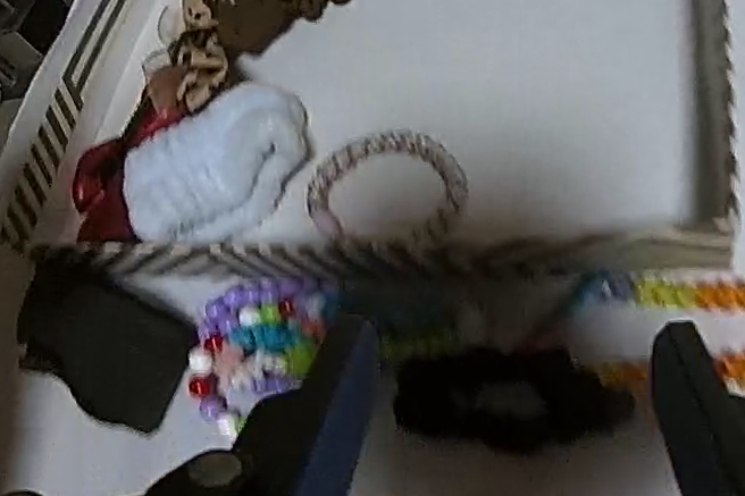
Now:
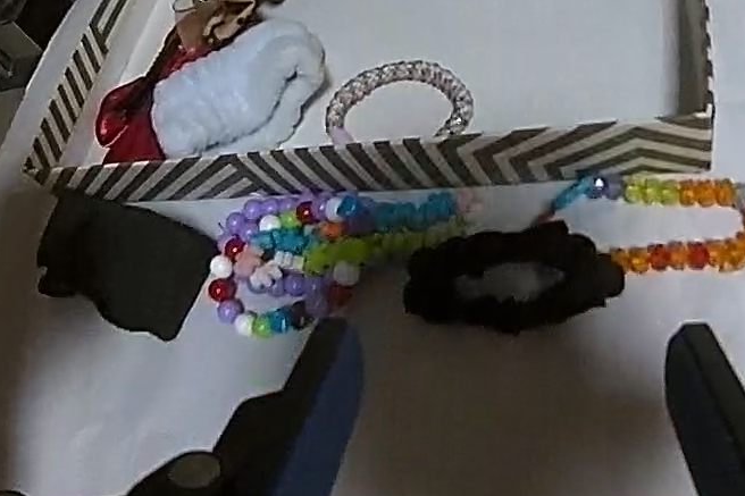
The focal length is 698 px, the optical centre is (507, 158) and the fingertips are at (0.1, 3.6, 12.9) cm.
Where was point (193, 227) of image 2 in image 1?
[172, 313]
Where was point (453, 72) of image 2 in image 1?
[445, 146]
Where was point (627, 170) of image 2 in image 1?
[637, 268]
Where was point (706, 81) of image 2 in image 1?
[728, 178]
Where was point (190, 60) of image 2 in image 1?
[162, 127]
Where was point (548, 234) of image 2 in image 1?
[548, 359]
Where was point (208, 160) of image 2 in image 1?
[182, 248]
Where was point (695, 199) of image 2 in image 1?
[714, 302]
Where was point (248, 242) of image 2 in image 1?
[227, 337]
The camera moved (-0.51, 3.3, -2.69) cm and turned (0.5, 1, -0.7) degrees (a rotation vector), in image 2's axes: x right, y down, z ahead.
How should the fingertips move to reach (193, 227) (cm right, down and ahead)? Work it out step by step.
Match in image 1: (172, 313)
Lens distortion: too large to triangulate
Depth ≈ 27.3 cm
Right of the camera ≈ -13.3 cm
Down from the camera ≈ 2.9 cm
From the fingertips = (right, down, depth) − fingertips = (-13.3, 2.9, 27.3) − (0.1, 3.6, 12.9) = (-13.4, -0.7, 14.4) cm
Would closing now pinch that exact spot? no
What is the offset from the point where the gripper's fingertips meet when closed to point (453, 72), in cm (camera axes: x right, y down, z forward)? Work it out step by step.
Match in image 1: (445, 146)
Lens distortion: small
With the camera's turn undone = (445, 146) rotated by (-0.5, -1, 0.7) degrees = (433, 151)
Parallax in y = 151 − 72 = 79 px
Pixels from centre = 151 − 158 = -7 px
Depth = (focal length × move down − pixels from centre × move ahead) ÷ parallax = (698 × 3.3 − (-7) × (-2.69)) ÷ 79 = (2303.4 − 18.83) ÷ 79 = 2284.57 ÷ 79 = 28.9 cm
Right of the camera = (x − centre x) × depth ÷ focal length = (453 − 507) × 28.9 ÷ 698 = -2.2 cm
Down from the camera = (y − centre y) × depth ÷ focal length = (72 − 158) × 28.9 ÷ 698 = -3.6 cm
From the fingertips = (right, down, depth) − fingertips = (-2.2, -3.6, 28.9) − (0.1, 3.6, 12.9) = (-2.3, -7.2, 16.0) cm
Would closing now pinch that exact spot? no
